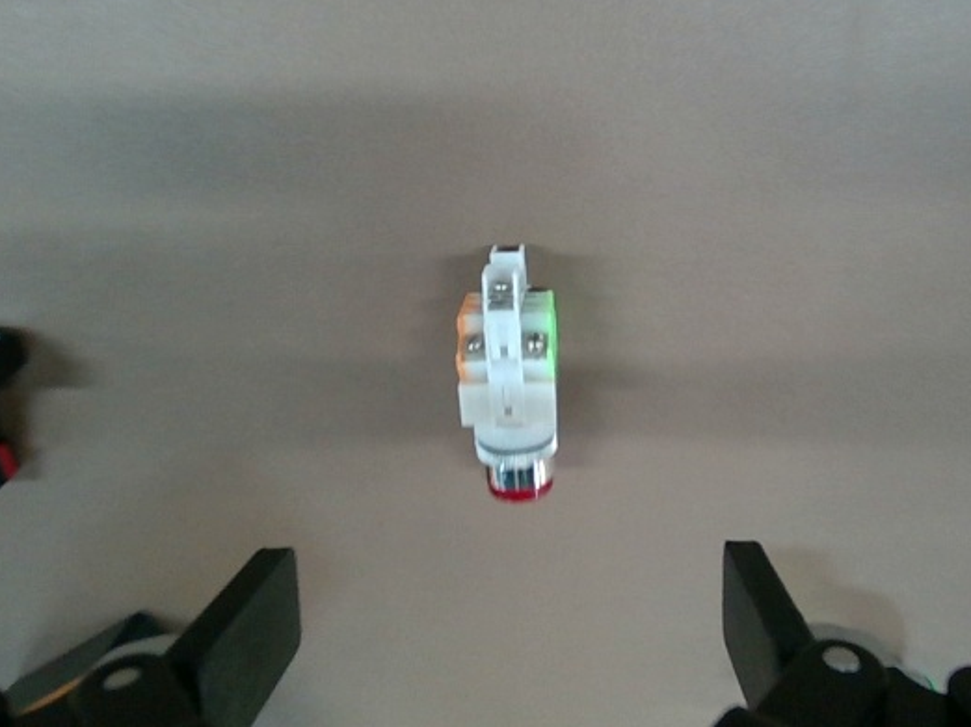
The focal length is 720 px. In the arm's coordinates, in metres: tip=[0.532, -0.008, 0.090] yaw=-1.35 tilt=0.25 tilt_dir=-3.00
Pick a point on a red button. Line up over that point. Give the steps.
Red button: at (512, 370)
Where the gripper would land: (530, 415)
Error right in the image: about -0.005 m
Error up in the image: about 0.017 m
Image right, in the arm's axes = (cos(yaw), sin(yaw)) = (cos(-1.35), sin(-1.35)) = (0.219, -0.976)
Image up, in the arm's axes = (-sin(yaw), cos(yaw)) = (0.976, 0.219)
Move = error right * image right + error up * image up = -0.005 * (0.219, -0.976) + 0.017 * (0.976, 0.219) = (0.015, 0.009) m
Target = tip + move = (0.532, -0.008) + (0.015, 0.009) = (0.547, 0.001) m
Distance to move = sqrt(0.015^2 + 0.009^2) = 0.017 m
Lined up already (within 0.02 m)? 0.017 < 0.02, so yes
